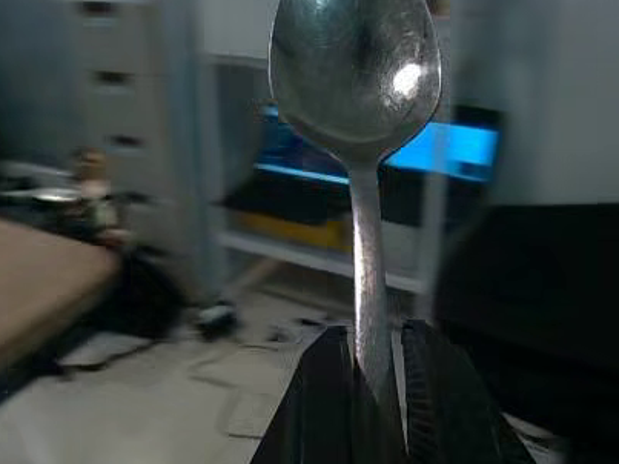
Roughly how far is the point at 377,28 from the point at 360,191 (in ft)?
0.12

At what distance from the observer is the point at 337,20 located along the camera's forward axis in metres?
0.13

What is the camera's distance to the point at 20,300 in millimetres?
375

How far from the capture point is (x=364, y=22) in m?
0.13

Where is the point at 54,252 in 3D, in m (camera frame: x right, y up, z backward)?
(-0.175, -0.014, -0.426)

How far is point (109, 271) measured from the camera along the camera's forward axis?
1.306ft

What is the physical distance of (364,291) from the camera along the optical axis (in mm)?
106

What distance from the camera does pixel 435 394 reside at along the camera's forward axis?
0.08 meters

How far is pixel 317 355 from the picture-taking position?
8.8cm

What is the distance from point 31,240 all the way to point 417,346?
0.42 meters

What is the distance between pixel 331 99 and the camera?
0.13 metres

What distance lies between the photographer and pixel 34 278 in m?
0.40

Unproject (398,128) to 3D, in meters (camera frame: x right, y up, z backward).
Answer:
(0.018, 0.021, -0.131)

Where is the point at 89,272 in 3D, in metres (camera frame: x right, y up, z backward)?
(-0.140, -0.026, -0.396)

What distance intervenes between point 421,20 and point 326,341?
7.9 cm
